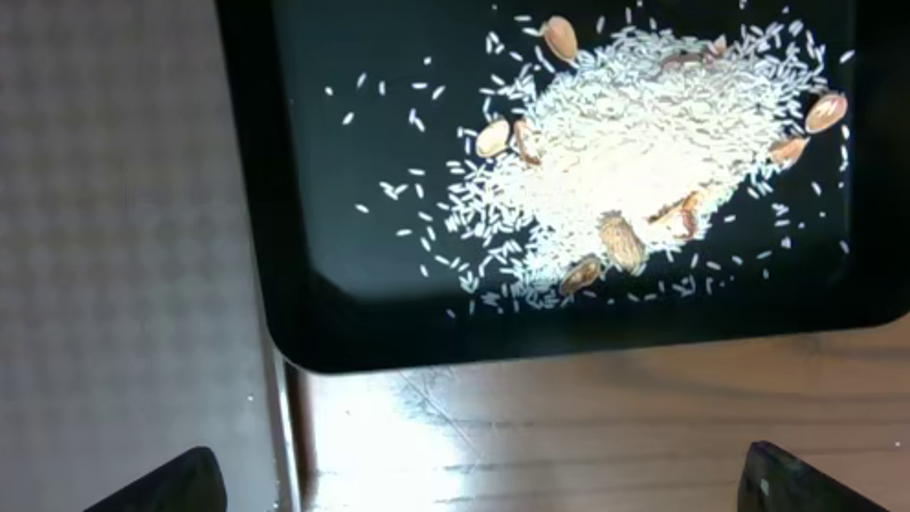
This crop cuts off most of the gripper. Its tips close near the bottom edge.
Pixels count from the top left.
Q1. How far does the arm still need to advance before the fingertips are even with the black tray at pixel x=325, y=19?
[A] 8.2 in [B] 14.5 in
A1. A

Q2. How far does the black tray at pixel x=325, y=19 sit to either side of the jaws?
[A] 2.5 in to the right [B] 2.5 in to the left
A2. B

